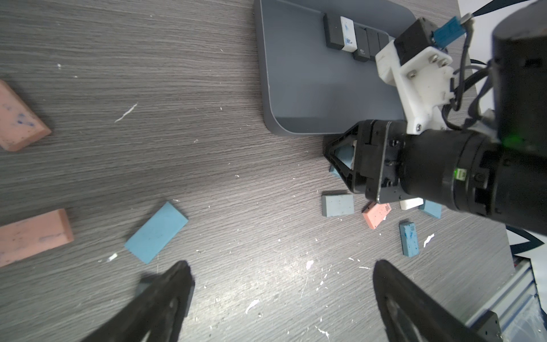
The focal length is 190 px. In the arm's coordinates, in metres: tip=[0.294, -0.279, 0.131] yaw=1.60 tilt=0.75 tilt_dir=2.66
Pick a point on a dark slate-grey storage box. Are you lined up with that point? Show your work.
Dark slate-grey storage box: pixel (310, 89)
Spot straight below the gripper: (232, 234)
Offset right in the picture ≈ 0.097 m
Offset up in the picture ≈ 0.170 m
Picture right, in the arm's axes = (cos(yaw), sin(yaw)) = (cos(1.60), sin(1.60)) = (-0.029, 1.000)
Picture up, in the arm's axes = (-sin(yaw), cos(yaw)) = (-1.000, -0.029)
Move = offset right · picture right + offset up · picture up = 0.097 · (-0.029, 1.000) + 0.170 · (-1.000, -0.029) = (-0.173, 0.092) m
Goal = tip + move = (0.294, -0.279) + (-0.173, 0.092) = (0.121, -0.187) m
Distance to move = √((-0.173)² + 0.092²) = 0.196 m
Lined up (within 0.02 m)? 0.196 ≥ 0.02, so no
